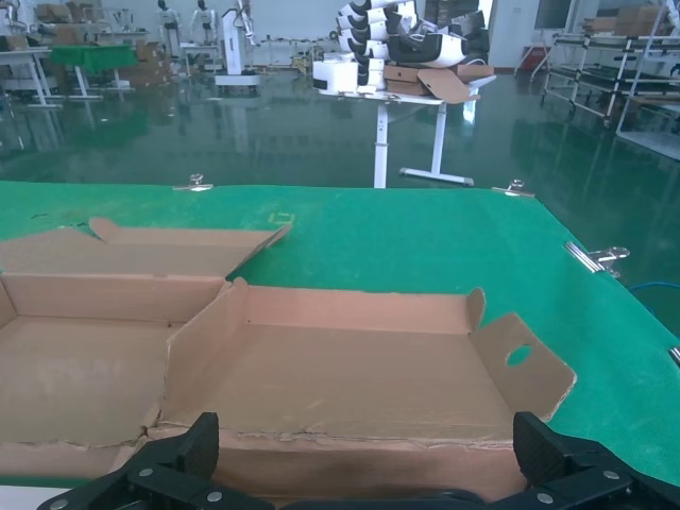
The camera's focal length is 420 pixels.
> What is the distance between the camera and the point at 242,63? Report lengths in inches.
Around 179.4 inches.
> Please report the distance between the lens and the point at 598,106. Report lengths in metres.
Close to 3.796 metres.
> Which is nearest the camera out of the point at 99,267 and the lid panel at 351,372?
The lid panel at 351,372 is nearer the lens.
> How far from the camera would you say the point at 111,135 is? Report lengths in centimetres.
Close to 340.7 centimetres.
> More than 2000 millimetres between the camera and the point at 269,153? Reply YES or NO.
YES
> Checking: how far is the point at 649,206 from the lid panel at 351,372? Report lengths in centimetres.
I'd say 253.9 centimetres.
